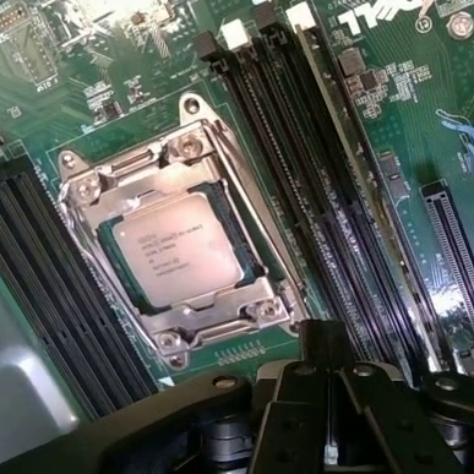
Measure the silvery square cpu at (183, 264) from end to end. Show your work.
Real size ~ 4.0 cm
Edge pixels: (155, 205), (199, 297)
Apparent size = sqrt((199 - 155)**2 + (297 - 205)**2) = 102 px
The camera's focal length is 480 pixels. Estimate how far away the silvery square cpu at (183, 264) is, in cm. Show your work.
Distance from the camera = focal length * real size / apparent size = 480 * 4.0 / 102 = 18.8 cm
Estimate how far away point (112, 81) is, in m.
0.175
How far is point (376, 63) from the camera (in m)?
0.159
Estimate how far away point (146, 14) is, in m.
0.166
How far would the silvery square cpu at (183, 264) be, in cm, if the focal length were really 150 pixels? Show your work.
Distance from the camera = focal length * real size / apparent size = 150 * 4.0 / 102 = 5.9 cm
